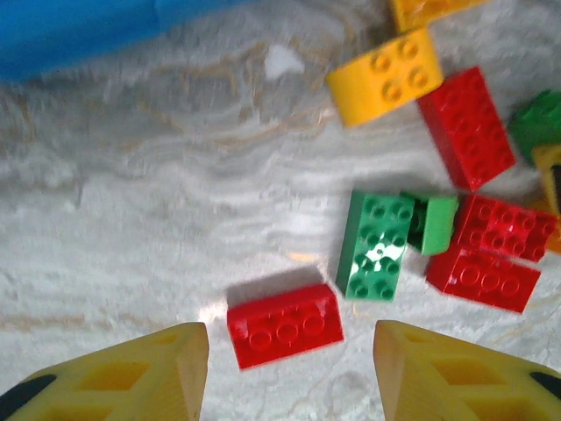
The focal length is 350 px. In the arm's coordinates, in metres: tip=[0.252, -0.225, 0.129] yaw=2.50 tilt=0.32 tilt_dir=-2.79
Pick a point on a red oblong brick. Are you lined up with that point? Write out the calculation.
Red oblong brick: at (285, 324)
Spot straight below the gripper: (255, 236)
Gap right in the picture ≈ 0.015 m
Gap up in the picture ≈ -0.049 m
Picture right, in the arm's axes = (cos(yaw), sin(yaw)) = (cos(2.50), sin(2.50)) = (-0.801, 0.598)
Picture up, in the arm's axes = (-sin(yaw), cos(yaw)) = (-0.598, -0.801)
Move = gap right × picture right + gap up × picture up = 0.015 × (-0.801, 0.598) + (-0.049) × (-0.598, -0.801) = (0.017, 0.048) m
New position = tip + move = (0.252, -0.225) + (0.017, 0.048) = (0.269, -0.177) m
Distance to move = √(0.017² + 0.048²) = 0.051 m
Lined up (within 0.02 m)? 0.051 ≥ 0.02, so no
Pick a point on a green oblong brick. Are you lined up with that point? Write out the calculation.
Green oblong brick: at (377, 246)
Spot straight below the gripper: (255, 236)
Gap right in the picture ≈ 0.069 m
Gap up in the picture ≈ -0.004 m
Picture right, in the arm's axes = (cos(yaw), sin(yaw)) = (cos(2.50), sin(2.50)) = (-0.801, 0.598)
Picture up, in the arm's axes = (-sin(yaw), cos(yaw)) = (-0.598, -0.801)
Move = gap right × picture right + gap up × picture up = 0.069 × (-0.801, 0.598) + (-0.004) × (-0.598, -0.801) = (-0.053, 0.044) m
New position = tip + move = (0.252, -0.225) + (-0.053, 0.044) = (0.199, -0.181) m
Distance to move = √((-0.053)² + 0.044²) = 0.069 m
Lined up (within 0.02 m)? 0.069 ≥ 0.02, so no
